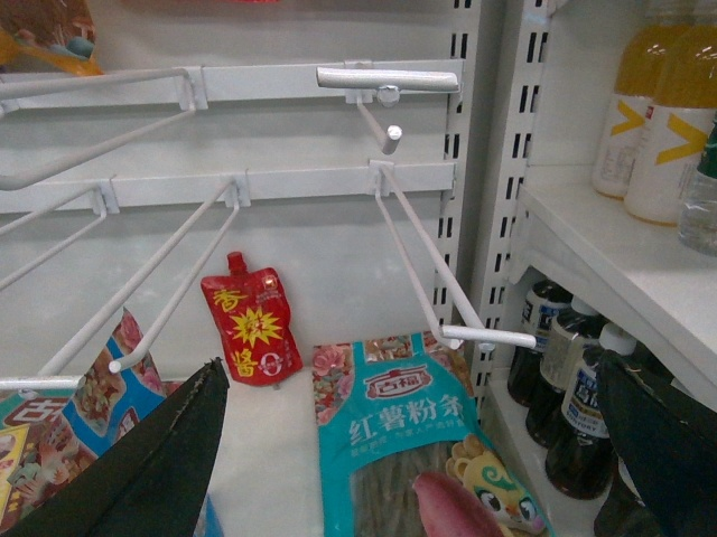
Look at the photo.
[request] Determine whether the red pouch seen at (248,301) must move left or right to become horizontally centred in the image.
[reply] right
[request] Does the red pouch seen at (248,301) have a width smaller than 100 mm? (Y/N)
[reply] Y
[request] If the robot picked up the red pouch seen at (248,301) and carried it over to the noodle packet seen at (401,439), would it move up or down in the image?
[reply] down
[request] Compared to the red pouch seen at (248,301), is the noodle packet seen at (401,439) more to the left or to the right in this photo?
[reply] right
